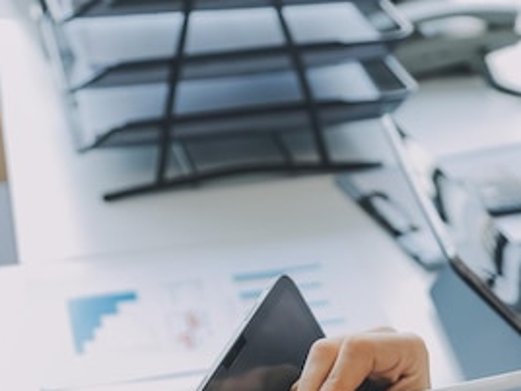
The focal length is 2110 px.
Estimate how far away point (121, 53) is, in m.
1.782
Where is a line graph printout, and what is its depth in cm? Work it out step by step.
Location: (175, 308)
Endpoints: (35, 331), (362, 277)
Size in pixels = sqrt((362 - 35)^2 + (331 - 277)^2) = 331 px
Real size ≈ 25.5 cm
Depth = focal length * real size / size in pixels = 2110 * 25.5 / 331 = 162.6 cm
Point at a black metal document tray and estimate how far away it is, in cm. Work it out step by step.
Location: (238, 104)
Endpoints: (74, 123), (413, 84)
Size in pixels = sqrt((413 - 74)^2 + (123 - 84)^2) = 341 px
Real size ≈ 29.8 cm
Depth = focal length * real size / size in pixels = 2110 * 29.8 / 341 = 184.4 cm
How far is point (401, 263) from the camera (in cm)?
167.1
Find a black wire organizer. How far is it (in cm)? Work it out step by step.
Location: (226, 41)
Endpoints: (47, 41), (405, 34)
Size in pixels = sqrt((405 - 47)^2 + (41 - 34)^2) = 358 px
Real size ≈ 31.0 cm
Depth = focal length * real size / size in pixels = 2110 * 31.0 / 358 = 182.7 cm
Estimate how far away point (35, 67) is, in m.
2.072
